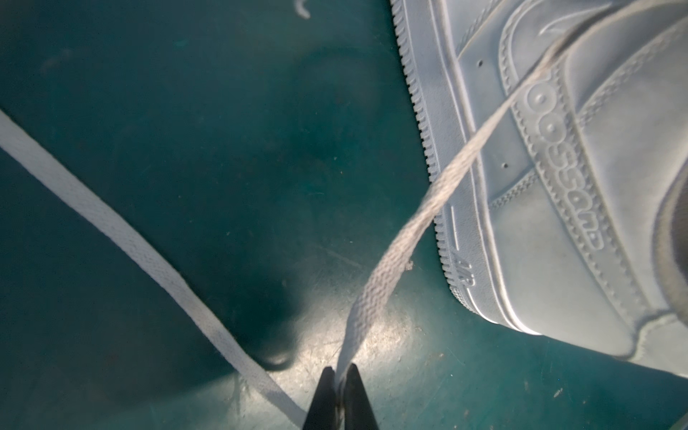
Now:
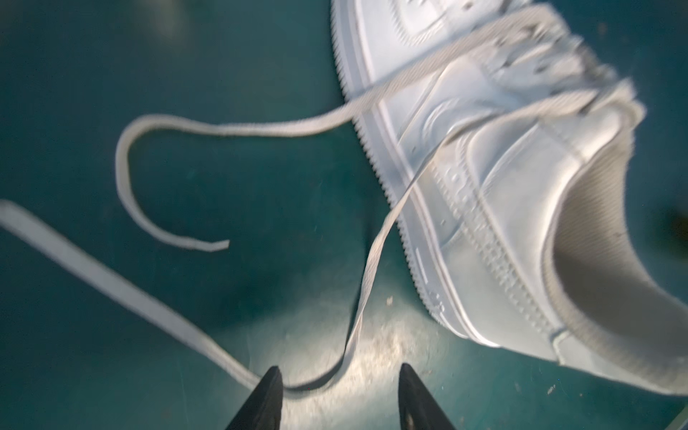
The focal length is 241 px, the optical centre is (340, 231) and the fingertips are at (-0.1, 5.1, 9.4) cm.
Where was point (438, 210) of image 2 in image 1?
[502, 147]
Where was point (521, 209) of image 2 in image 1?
[642, 139]
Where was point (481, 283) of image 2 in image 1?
[546, 248]
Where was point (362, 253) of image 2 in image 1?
[388, 204]
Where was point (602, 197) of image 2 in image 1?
out of view
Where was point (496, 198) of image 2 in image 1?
[602, 125]
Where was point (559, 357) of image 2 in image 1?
[638, 350]
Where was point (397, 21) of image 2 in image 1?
out of view
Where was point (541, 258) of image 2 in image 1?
[658, 211]
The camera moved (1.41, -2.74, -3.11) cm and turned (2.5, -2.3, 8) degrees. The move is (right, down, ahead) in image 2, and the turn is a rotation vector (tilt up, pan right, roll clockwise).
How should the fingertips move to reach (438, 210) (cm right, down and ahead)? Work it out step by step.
Same point in image 1: (502, 147)
Lens distortion: small
With the camera's turn undone = (502, 147) rotated by (-2.5, 2.3, -8) degrees = (501, 134)
Disparity in y = 134 - 210 = -76 px
Pixels from centre = 134 - 231 = -97 px
Depth = (focal length × move down - pixels from centre × move ahead) / disparity = (241 × (-2.74) - (-97) × (-3.11)) / (-76) = (-660.34 - 301.67) / (-76) = -962.01 / (-76) = 12.7 cm
Right of the camera = (x - centre x) × depth / focal length = (438 - 340) × 12.7 / 241 = 5.2 cm
Down from the camera = (y - centre y) × depth / focal length = (210 - 231) × 12.7 / 241 = -1.1 cm
From the fingertips = (right, down, depth) - fingertips = (5.2, -1.1, 12.7) - (-0.1, 5.1, 9.4) = (5.3, -6.2, 3.3) cm
Would the fingertips close on that exact spot? no
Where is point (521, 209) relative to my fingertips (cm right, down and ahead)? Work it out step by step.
Same point in image 1: (642, 139)
Lens distortion: small
With the camera's turn undone = (642, 139) rotated by (-2.5, 2.3, -8) degrees = (646, 104)
Disparity in x = 646 - 521 = 125 px
Pixels from centre = 646 - 340 = 306 px
Depth = (focal length × move right - pixels from centre × move ahead) / disparity = (241 × 1.41 - 306 × (-3.11)) / 125 = (339.81 - (-951.66)) / 125 = 1291.47 / 125 = 10.3 cm
Right of the camera = (x - centre x) × depth / focal length = (521 - 340) × 10.3 / 241 = 7.7 cm
Down from the camera = (y - centre y) × depth / focal length = (209 - 231) × 10.3 / 241 = -0.9 cm
From the fingertips = (right, down, depth) - fingertips = (7.7, -0.9, 10.3) - (-0.1, 5.1, 9.4) = (7.8, -6.0, 0.9) cm
Would the fingertips close on that exact spot? no
